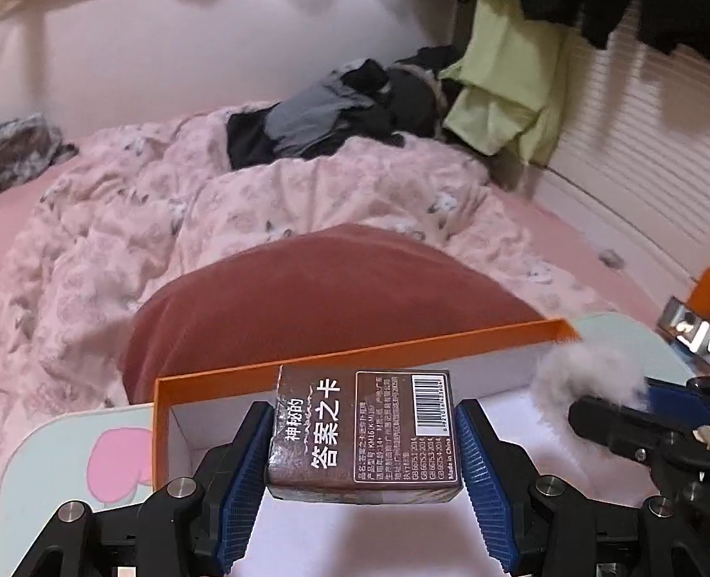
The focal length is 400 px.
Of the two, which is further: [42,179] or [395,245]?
[42,179]

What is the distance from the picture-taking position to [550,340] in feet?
0.769

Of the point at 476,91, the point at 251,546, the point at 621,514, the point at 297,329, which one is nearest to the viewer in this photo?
the point at 621,514

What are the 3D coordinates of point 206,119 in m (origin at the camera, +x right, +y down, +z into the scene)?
(-0.357, -0.407, 0.843)

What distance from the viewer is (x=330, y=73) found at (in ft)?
3.480

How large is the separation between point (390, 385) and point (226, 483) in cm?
5.8

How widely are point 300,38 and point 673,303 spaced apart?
3.993 ft

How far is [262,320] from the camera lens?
26.2 cm

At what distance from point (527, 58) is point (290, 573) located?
107.6cm

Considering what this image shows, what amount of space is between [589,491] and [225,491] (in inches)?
9.02

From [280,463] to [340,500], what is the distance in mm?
21

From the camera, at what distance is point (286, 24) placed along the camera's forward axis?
1006 millimetres

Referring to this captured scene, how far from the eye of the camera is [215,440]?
0.199 metres

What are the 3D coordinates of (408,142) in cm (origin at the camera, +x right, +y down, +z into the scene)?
(13.2, -36.4, 93.4)

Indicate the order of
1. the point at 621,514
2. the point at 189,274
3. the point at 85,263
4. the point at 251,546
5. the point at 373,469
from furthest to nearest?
the point at 85,263
the point at 189,274
the point at 251,546
the point at 373,469
the point at 621,514

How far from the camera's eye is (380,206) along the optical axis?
59.8cm

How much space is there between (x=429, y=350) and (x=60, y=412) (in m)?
0.381

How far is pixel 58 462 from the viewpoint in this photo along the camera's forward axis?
0.177m

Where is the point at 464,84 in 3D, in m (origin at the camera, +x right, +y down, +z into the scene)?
(0.307, -0.587, 0.998)

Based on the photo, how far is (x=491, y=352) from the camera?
0.223 m

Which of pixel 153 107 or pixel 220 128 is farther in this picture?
pixel 153 107

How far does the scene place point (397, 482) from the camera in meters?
0.094

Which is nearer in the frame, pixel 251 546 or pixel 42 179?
pixel 251 546
